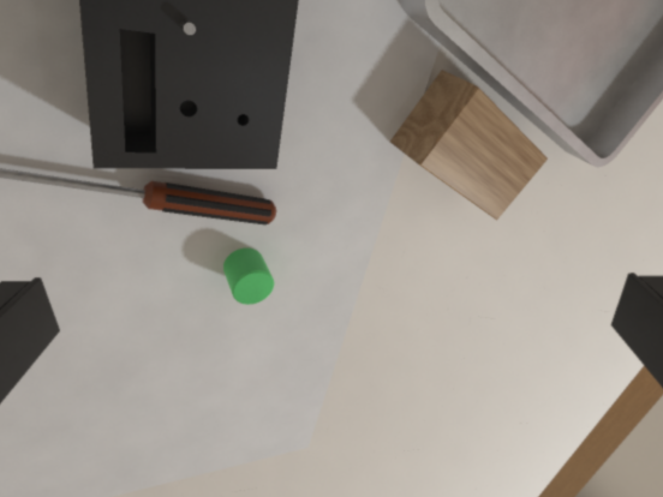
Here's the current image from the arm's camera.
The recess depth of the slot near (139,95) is 2.3 centimeters.
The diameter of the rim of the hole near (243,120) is 0.6 centimeters.
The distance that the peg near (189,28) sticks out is 0.7 centimeters.
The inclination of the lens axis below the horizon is 48°.
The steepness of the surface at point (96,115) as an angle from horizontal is 1°.
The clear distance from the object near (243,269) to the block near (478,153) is 11.5 centimeters.
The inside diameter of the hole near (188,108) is 0.7 centimeters.
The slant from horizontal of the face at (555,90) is 0°.
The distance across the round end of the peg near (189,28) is 0.4 centimeters.
